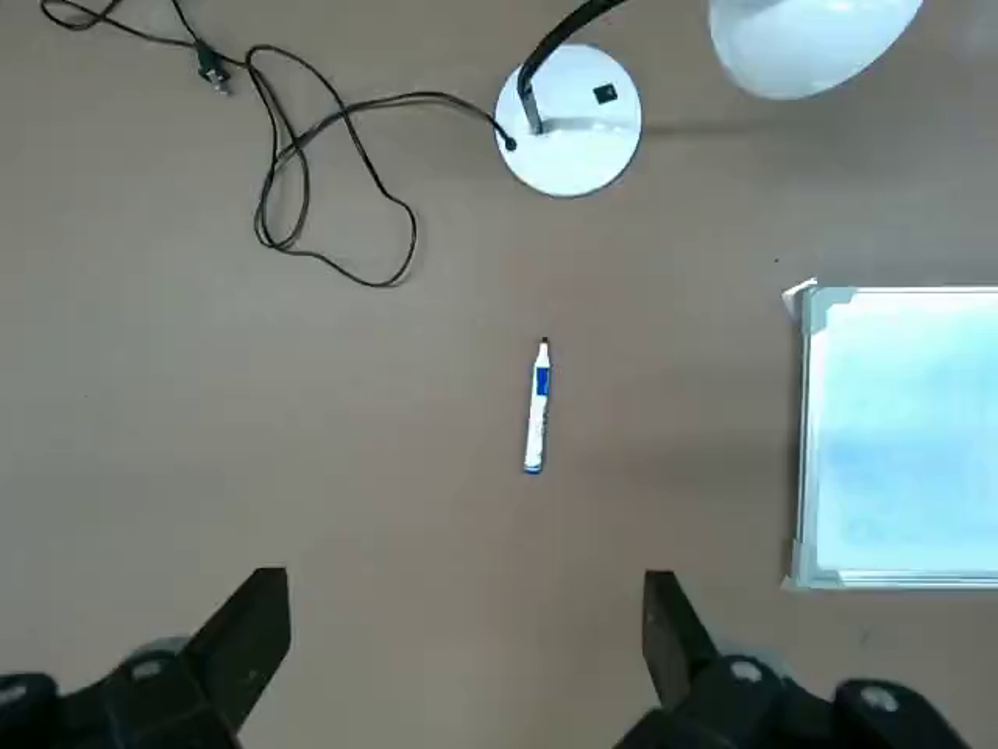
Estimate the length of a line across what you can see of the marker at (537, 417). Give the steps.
True span: about 13.6 cm
Endpoints: (533, 473), (544, 338)
Apparent span = sqrt((544 - 533)^2 + (473 - 338)^2) = 135 px
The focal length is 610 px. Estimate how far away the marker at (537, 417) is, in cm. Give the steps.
Distance from the camera = focal length * true span / apparent span = 610 * 13.6 / 135 = 61.5 cm
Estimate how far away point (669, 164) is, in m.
0.58
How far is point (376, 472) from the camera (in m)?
0.63
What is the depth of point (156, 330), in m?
0.63
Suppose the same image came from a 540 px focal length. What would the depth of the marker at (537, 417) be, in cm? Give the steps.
Distance from the camera = focal length * true span / apparent span = 540 * 13.6 / 135 = 54.4 cm
